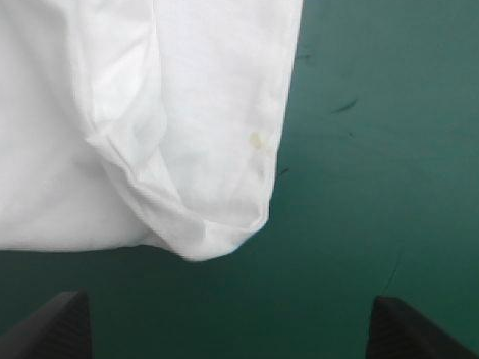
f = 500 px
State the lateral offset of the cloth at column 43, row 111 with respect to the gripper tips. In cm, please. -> left by 6.3 centimeters
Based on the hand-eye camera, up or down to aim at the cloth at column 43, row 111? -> up
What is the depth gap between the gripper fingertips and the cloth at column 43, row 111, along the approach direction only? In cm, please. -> 6.7 centimeters
